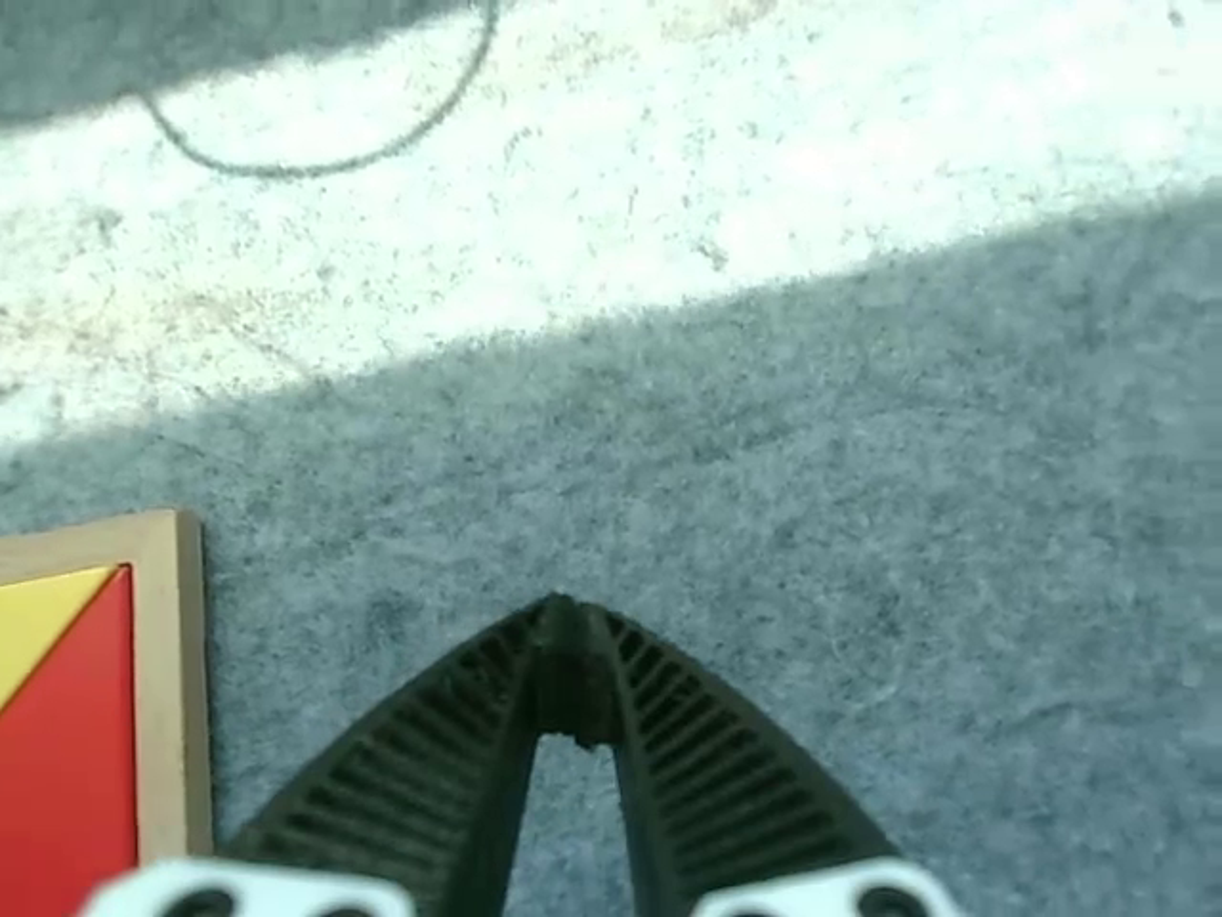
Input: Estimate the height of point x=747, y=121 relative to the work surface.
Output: 0.000 meters.
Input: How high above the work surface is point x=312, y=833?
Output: 0.084 meters.
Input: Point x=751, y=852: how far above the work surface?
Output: 0.081 meters.
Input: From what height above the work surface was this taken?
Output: 0.171 meters.
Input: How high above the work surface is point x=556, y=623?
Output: 0.050 meters.
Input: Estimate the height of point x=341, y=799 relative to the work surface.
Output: 0.081 meters.
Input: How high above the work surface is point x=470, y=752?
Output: 0.072 meters.
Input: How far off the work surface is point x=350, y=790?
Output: 0.079 meters.
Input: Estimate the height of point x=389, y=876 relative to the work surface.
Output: 0.087 meters.
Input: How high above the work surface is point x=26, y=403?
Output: 0.000 meters.
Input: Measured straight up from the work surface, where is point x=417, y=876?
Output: 0.087 meters.
